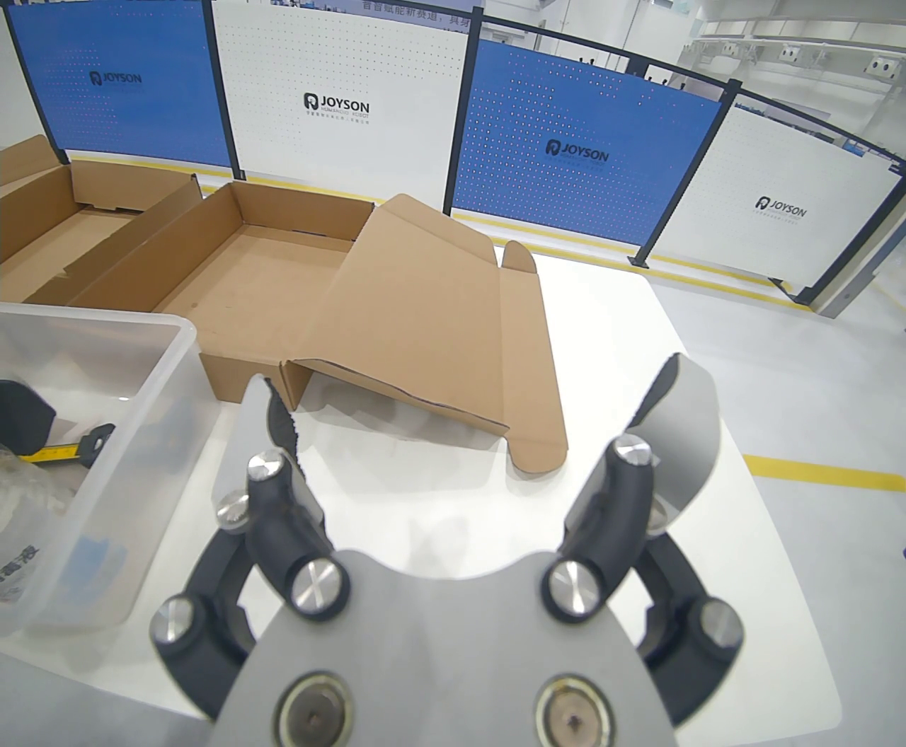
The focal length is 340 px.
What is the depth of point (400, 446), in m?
0.31
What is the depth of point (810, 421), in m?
1.55
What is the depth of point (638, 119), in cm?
189.2
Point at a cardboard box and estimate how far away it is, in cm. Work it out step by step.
Location: (413, 312)
Edges: (128, 253), (551, 353)
Apparent size = √((551 - 128)² + (353 - 253)²) = 435 px
Real size ≈ 48.3 cm
Distance = focal length × real size / apparent size = 340 × 48.3 / 435 = 37.8 cm
